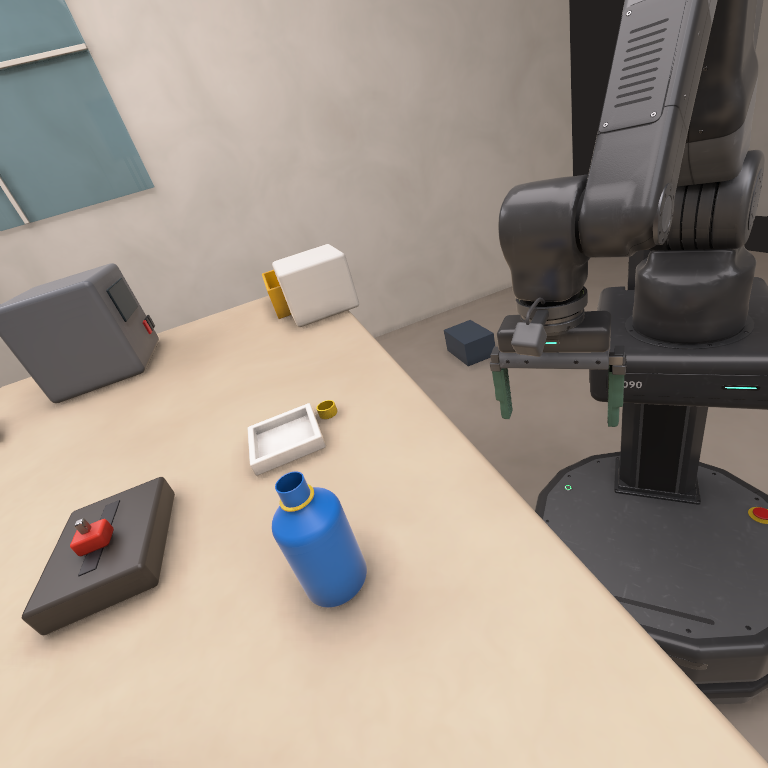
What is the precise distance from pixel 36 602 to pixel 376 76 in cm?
271.5

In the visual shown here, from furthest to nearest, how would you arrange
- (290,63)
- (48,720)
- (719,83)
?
(290,63), (719,83), (48,720)

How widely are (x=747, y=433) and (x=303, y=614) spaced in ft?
5.587

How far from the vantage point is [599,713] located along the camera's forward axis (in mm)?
287

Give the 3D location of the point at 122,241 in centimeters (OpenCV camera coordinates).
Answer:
(-141.7, -77.2, 226.3)

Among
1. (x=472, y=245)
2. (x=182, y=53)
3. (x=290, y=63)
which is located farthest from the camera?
(x=472, y=245)

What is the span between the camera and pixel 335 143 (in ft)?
7.841

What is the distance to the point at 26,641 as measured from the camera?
461 mm

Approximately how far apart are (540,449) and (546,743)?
144.4 cm

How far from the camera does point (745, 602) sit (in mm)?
803

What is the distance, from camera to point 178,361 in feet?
3.703

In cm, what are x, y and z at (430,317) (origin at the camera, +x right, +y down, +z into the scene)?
(33.7, -48.3, 303.1)

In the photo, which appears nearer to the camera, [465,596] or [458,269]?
[465,596]

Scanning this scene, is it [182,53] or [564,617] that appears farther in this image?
[182,53]

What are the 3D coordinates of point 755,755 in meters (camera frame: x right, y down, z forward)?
(0.226, 0.226, 0.254)

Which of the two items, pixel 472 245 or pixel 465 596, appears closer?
pixel 465 596

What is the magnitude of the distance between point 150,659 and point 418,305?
2739 mm

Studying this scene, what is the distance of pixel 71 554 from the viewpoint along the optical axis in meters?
0.504

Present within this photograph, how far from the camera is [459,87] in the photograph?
2.473 meters

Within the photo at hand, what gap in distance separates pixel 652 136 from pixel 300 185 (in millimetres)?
2416

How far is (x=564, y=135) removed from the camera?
2.795 metres

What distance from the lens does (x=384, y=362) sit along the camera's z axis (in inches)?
32.23

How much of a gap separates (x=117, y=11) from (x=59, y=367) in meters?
1.904
